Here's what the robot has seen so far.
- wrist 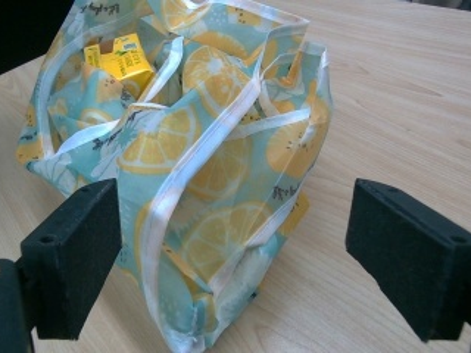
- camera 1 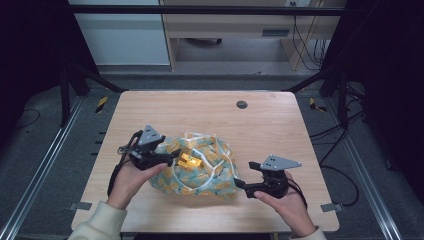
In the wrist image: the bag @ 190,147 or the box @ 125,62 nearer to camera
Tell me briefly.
The closer one is the bag.
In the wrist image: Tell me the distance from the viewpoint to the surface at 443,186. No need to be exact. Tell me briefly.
It's about 10 inches away.
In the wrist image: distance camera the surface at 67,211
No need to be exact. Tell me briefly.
3 inches or so.
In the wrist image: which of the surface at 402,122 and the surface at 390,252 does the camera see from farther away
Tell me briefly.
The surface at 402,122, it's more distant.
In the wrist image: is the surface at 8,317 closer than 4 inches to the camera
yes
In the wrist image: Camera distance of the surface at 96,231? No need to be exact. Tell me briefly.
Maybe 3 inches.
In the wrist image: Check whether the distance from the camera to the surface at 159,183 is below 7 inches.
yes
